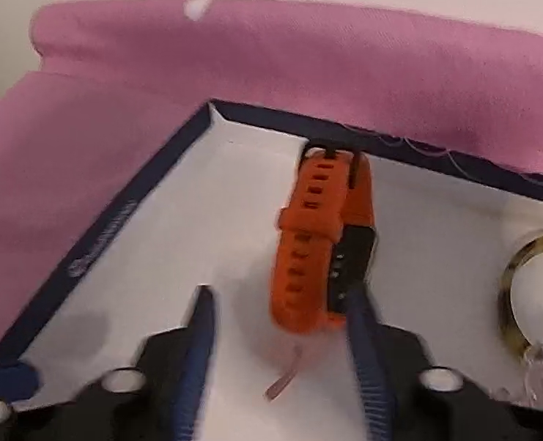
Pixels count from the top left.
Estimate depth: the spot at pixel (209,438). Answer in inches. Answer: Its depth is about 6 inches.
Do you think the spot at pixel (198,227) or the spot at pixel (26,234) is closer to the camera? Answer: The spot at pixel (198,227).
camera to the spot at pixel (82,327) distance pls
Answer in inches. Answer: Estimated at 7 inches.
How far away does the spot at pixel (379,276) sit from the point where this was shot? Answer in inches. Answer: I'd say 7 inches.
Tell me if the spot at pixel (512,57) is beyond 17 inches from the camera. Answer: no
